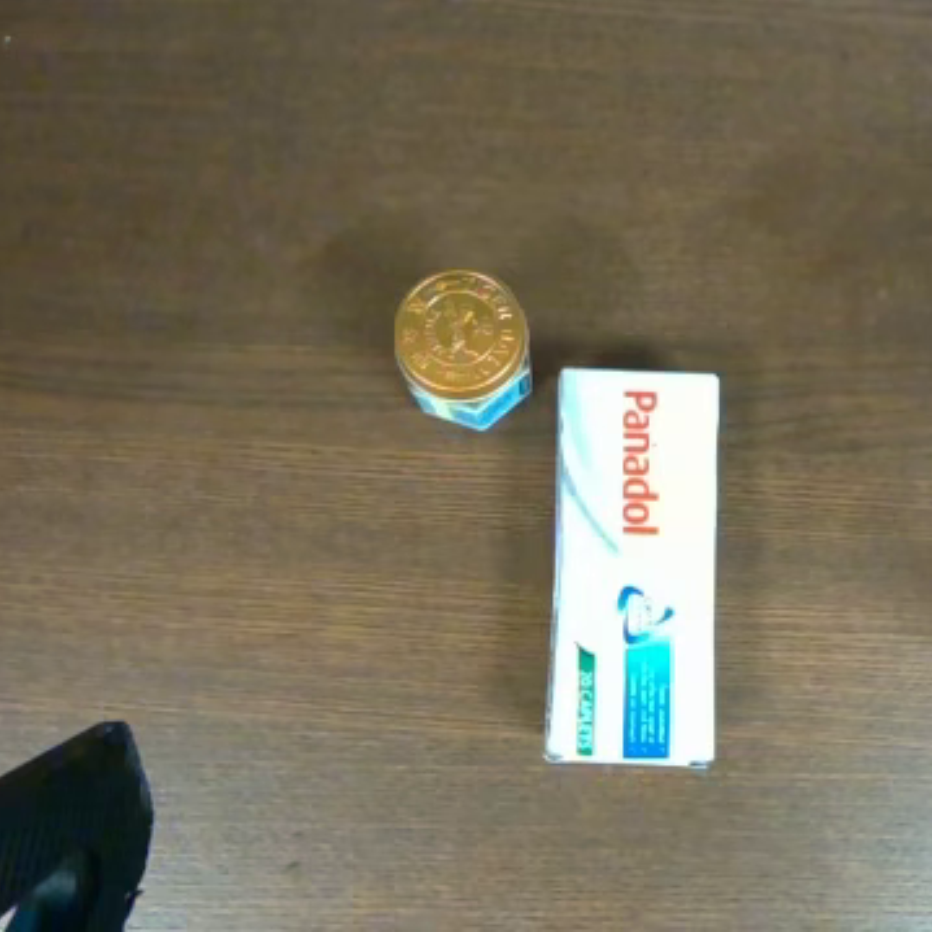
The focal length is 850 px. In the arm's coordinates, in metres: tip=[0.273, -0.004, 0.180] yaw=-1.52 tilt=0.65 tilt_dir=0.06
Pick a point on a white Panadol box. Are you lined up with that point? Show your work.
White Panadol box: at (632, 647)
Going straight down, the gripper lands at: (560, 686)
Gap right in the image ≈ 0.022 m
Gap up in the image ≈ 0.012 m
Image right, in the arm's axes = (cos(yaw), sin(yaw)) = (cos(-1.52), sin(-1.52)) = (0.051, -0.999)
Image up, in the arm's axes = (-sin(yaw), cos(yaw)) = (0.999, 0.051)
Move = gap right * image right + gap up * image up = 0.022 * (0.051, -0.999) + 0.012 * (0.999, 0.051) = (0.013, -0.021) m
New position = tip + move = (0.273, -0.004) + (0.013, -0.021) = (0.286, -0.025) m
Distance to move = sqrt(0.013^2 + (-0.021)^2) = 0.025 m
Lined up (within 0.02 m)? 0.025 >= 0.02, so no
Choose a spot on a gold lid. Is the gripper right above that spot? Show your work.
Gold lid: at (460, 323)
Going straight down, the gripper lands at: (560, 686)
Gap right in the image ≈ -0.031 m
Gap up in the image ≈ 0.105 m
Image right, in the arm's axes = (cos(yaw), sin(yaw)) = (cos(-1.52), sin(-1.52)) = (0.051, -0.999)
Image up, in the arm's axes = (-sin(yaw), cos(yaw)) = (0.999, 0.051)
Move = gap right * image right + gap up * image up = -0.031 * (0.051, -0.999) + 0.105 * (0.999, 0.051) = (0.103, 0.036) m
New position = tip + move = (0.273, -0.004) + (0.103, 0.036) = (0.376, 0.032) m
Distance to move = sqrt(0.103^2 + 0.036^2) = 0.109 m
Lined up (within 0.02 m)? 0.109 >= 0.02, so no
